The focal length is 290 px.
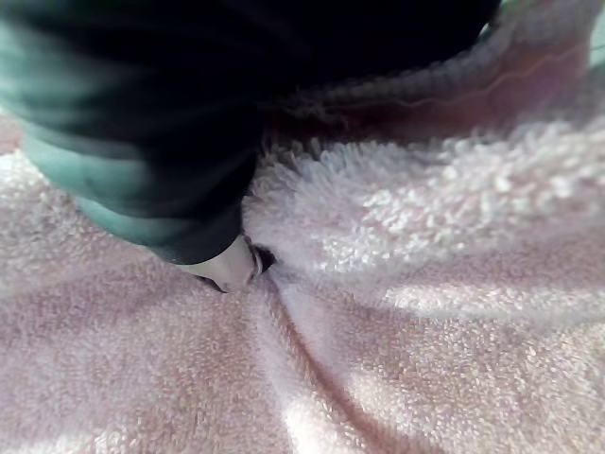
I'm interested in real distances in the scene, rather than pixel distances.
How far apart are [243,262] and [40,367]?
70 mm

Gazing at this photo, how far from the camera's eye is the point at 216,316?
0.304ft

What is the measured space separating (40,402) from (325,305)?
91mm

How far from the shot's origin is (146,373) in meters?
0.086

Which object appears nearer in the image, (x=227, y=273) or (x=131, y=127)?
(x=131, y=127)

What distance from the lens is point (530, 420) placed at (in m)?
0.090

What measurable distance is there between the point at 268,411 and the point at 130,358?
0.150ft

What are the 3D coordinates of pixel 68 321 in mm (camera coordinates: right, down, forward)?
(-70, 26, 87)

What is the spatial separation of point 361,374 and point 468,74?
0.093 metres

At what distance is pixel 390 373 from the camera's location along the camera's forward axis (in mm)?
88

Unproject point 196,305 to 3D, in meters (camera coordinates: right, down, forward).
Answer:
(-0.032, 0.021, 0.091)

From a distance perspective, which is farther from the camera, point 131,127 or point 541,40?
point 541,40

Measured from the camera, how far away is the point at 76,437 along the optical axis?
0.082 meters

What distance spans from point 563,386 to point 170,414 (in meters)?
0.129

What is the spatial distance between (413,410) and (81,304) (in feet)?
0.350

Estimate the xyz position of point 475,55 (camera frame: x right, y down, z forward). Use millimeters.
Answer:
(49, -50, 78)

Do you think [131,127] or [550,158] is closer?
[131,127]

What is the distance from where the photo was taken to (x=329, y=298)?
9.0 centimetres

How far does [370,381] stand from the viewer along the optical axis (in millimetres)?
89

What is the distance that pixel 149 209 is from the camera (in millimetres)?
59

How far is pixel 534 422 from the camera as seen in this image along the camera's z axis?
0.090 m
